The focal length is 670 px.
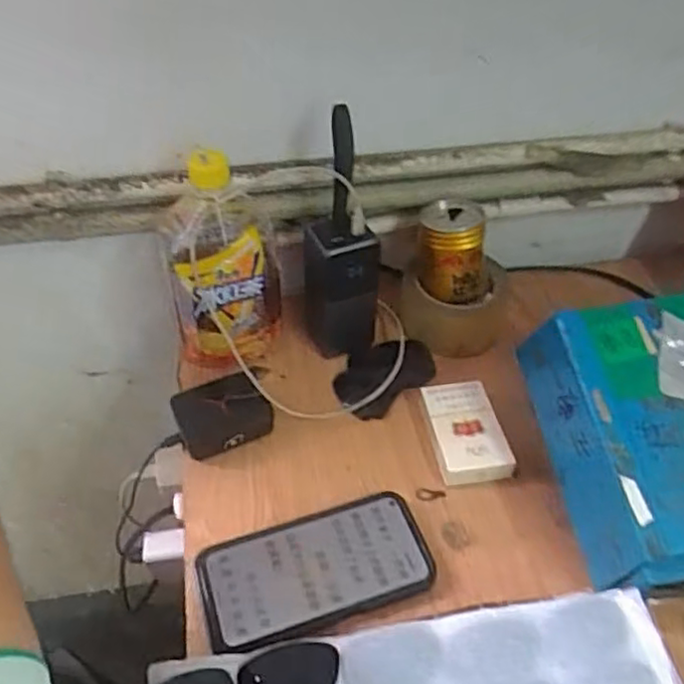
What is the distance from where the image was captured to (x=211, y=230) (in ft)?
1.956

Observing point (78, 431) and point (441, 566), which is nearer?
point (441, 566)

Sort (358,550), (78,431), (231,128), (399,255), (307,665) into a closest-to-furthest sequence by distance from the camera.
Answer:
(307,665) < (358,550) < (231,128) < (399,255) < (78,431)

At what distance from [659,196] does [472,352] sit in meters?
0.269

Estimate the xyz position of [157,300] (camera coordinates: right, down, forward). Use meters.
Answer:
(-0.188, -0.042, 0.682)

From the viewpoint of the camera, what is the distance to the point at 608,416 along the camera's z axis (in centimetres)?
45.1

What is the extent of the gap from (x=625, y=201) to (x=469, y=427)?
0.329 meters

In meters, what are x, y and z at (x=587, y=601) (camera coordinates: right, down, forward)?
(0.145, 0.154, 0.395)

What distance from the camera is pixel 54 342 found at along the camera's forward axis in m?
0.704

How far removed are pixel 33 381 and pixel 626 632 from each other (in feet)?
2.068

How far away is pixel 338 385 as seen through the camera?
63.0 cm

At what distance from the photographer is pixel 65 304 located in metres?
0.662

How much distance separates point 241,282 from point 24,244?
0.198 m

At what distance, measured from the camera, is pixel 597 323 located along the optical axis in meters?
0.481

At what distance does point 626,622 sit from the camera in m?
0.387

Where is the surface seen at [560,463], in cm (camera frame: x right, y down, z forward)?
(16.0, 8.9, 48.9)

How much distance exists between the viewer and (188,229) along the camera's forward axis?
58.9 cm

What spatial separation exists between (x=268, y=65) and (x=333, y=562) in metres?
0.379

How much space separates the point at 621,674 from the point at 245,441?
323 millimetres

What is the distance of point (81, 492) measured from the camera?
0.864 metres

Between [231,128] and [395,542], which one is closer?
[395,542]

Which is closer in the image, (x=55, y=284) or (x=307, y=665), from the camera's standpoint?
(x=307, y=665)

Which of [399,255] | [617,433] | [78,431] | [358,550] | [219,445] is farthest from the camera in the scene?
[78,431]
